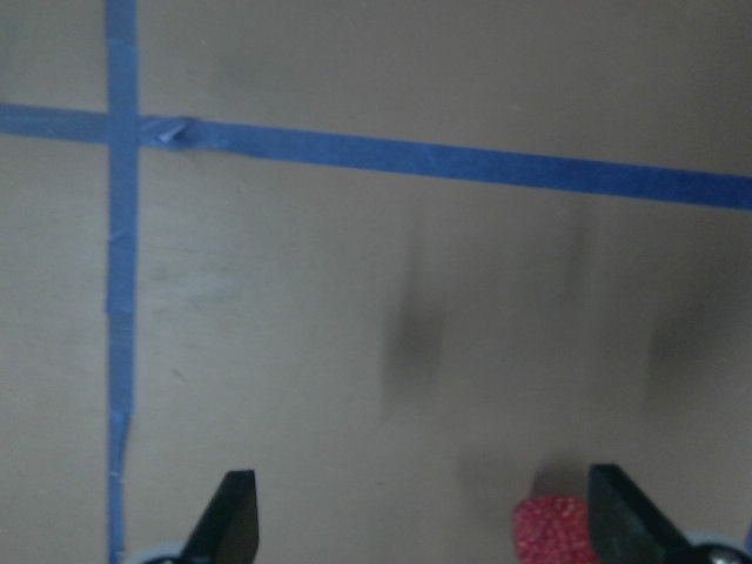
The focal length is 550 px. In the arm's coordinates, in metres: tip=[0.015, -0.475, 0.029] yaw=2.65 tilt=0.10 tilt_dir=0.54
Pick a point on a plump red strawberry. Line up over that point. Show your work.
Plump red strawberry: pixel (549, 522)
Spot straight below the gripper: (417, 425)
Error right in the picture ≈ 0.042 m
Error up in the picture ≈ -0.024 m
Picture right, in the arm's axes = (cos(yaw), sin(yaw)) = (cos(2.65), sin(2.65)) = (-0.882, 0.472)
Picture up, in the arm's axes = (-sin(yaw), cos(yaw)) = (-0.472, -0.882)
Move = error right × picture right + error up × picture up = 0.042 × (-0.882, 0.472) + (-0.024) × (-0.472, -0.882) = (-0.026, 0.041) m
New position = tip + move = (0.015, -0.475) + (-0.026, 0.041) = (-0.011, -0.434) m
Length of the move = √((-0.026)² + 0.041²) = 0.049 m
Lined up before moving (within 0.02 m)? 0.049 ≥ 0.02, so no
